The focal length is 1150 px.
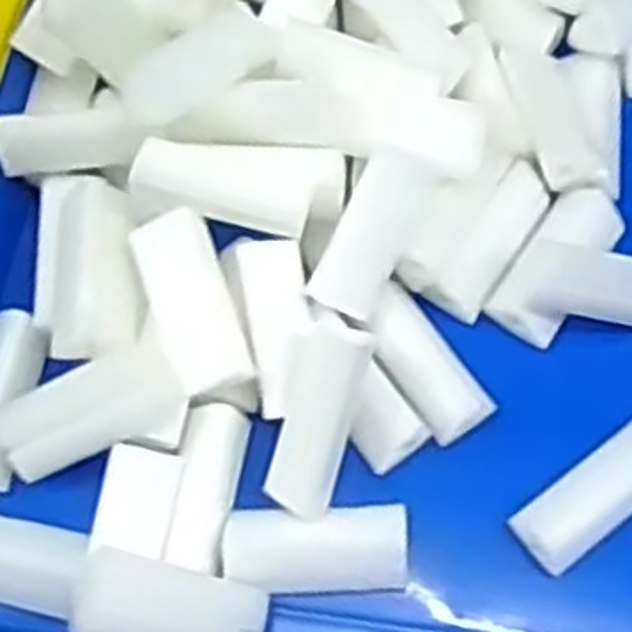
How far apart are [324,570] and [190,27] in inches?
5.85

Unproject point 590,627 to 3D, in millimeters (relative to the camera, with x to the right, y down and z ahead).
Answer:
(69, 79, 289)

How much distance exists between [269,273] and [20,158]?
0.080 meters

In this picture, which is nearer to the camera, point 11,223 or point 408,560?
point 408,560

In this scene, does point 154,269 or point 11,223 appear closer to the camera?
point 154,269

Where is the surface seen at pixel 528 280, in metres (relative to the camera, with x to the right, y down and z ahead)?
(0.059, -0.010, 0.316)

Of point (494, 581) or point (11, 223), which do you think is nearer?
point (494, 581)

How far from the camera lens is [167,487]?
0.292 meters

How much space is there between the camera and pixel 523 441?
0.306 meters

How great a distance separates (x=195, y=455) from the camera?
29.6 centimetres

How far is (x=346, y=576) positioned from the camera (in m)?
0.288

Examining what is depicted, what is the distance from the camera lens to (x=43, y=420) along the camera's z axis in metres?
0.292

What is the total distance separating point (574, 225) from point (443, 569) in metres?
0.102

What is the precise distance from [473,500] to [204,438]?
71 mm

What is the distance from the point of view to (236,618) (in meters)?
0.277

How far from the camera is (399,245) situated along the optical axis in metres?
0.296

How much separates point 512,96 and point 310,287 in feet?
0.282

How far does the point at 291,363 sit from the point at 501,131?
3.63 inches

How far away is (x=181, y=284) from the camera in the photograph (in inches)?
11.64

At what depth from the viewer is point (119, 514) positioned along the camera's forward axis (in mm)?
286

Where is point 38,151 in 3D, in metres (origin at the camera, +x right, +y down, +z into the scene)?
(-0.077, -0.046, 0.323)
